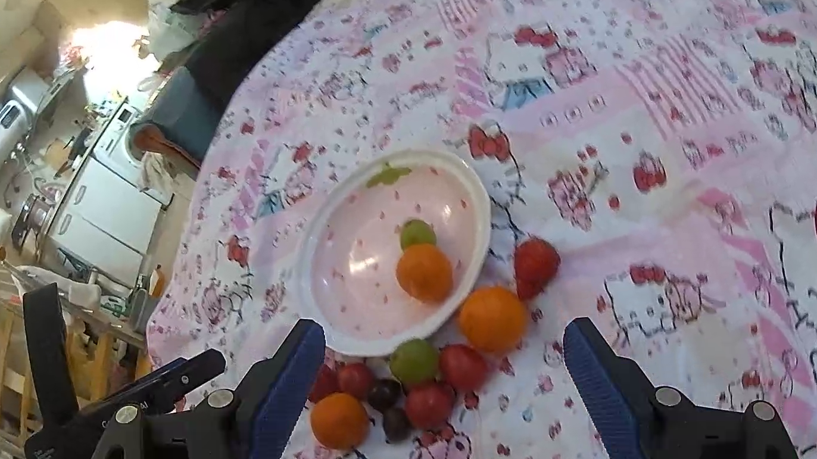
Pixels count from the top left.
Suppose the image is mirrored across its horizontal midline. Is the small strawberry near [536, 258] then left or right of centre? right
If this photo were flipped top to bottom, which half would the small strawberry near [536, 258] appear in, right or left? right
